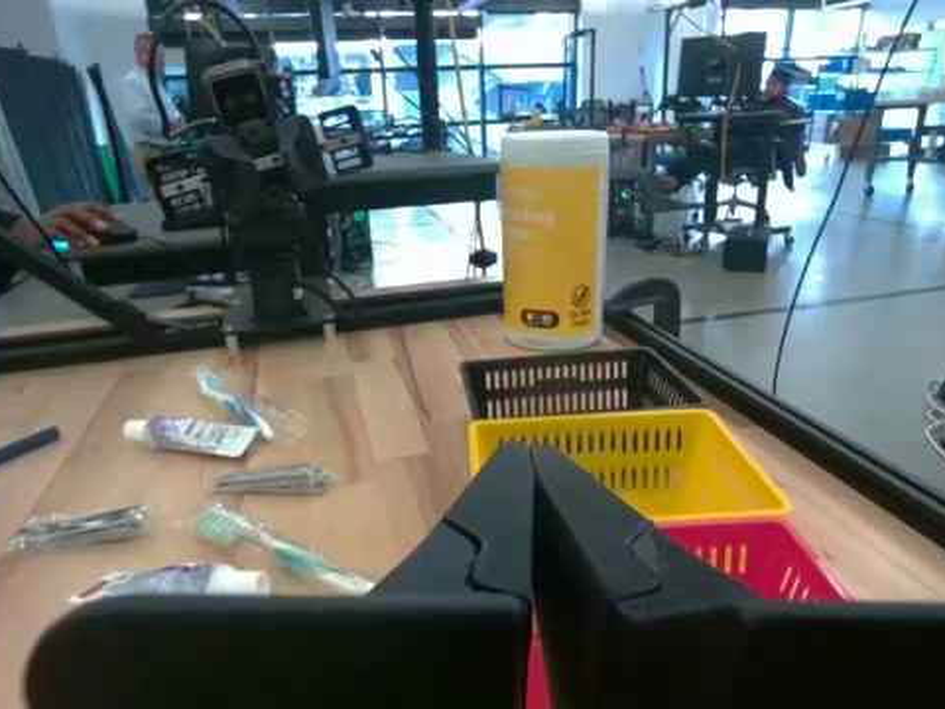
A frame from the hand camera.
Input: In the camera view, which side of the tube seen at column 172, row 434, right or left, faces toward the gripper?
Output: right
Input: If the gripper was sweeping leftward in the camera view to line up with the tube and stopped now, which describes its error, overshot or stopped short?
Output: stopped short
